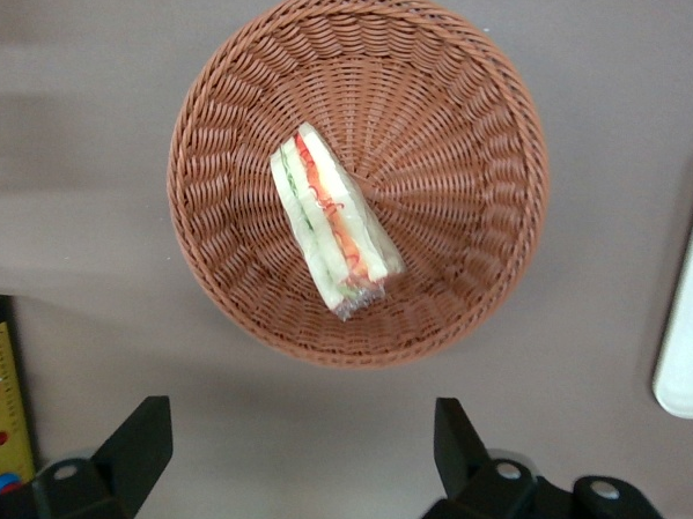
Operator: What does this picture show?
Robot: A wrapped sandwich lies in a round brown woven basket on a plain grey surface, with black gripper fingers at the bottom edge.
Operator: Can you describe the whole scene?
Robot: A round brown woven basket sits on a smooth grey surface and holds a sandwich in clear wrapping. Two black gripper fingers reach in from the bottom of the view. Part of a yellow and black object shows at the left edge, and part of a pale, rounded object shows at the right.
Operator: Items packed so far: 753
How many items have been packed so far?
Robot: 753 items
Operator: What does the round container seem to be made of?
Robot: It seems to be made of woven wicker or a similar wicker-like material.
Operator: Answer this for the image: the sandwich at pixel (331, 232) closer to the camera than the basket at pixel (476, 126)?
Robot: yep
